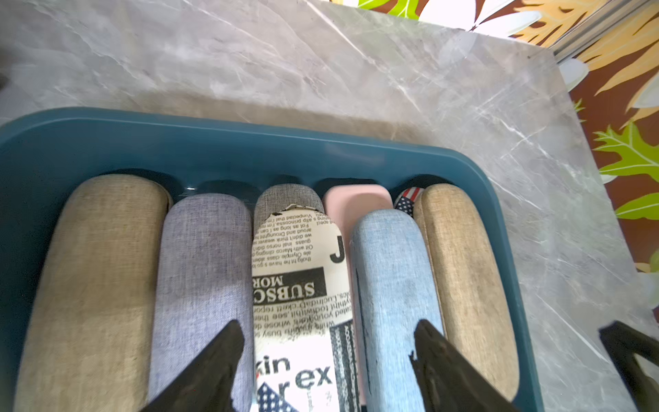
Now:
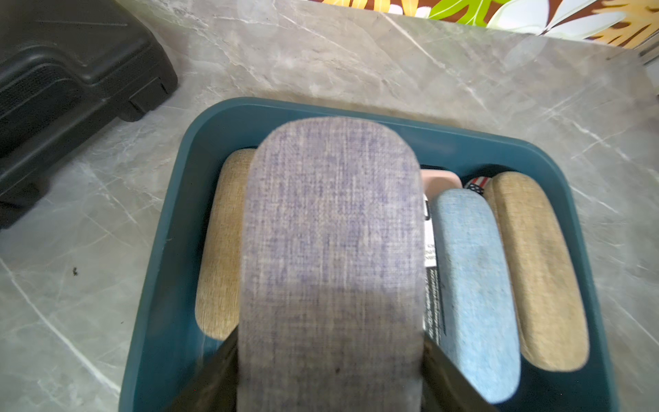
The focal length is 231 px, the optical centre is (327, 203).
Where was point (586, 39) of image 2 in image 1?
[509, 37]
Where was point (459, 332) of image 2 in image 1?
[384, 394]
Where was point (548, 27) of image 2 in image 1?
[476, 23]
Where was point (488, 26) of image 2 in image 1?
[420, 19]
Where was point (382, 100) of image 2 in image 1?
[304, 101]
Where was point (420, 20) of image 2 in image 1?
[348, 9]
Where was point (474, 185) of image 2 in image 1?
[405, 199]
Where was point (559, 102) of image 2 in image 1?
[488, 101]
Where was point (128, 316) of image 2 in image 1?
out of view
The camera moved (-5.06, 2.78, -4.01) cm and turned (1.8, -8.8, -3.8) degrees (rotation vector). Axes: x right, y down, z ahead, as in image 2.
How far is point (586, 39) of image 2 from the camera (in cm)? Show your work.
Same point in image 1: (509, 37)
Lens distortion: small, but non-square pixels can throw off triangulation
Estimated depth ≈ 42.8 cm
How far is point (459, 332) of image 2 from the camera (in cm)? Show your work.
Same point in image 1: (384, 394)
Lens distortion: small, but non-square pixels can throw off triangulation
Estimated depth ≈ 17.4 cm
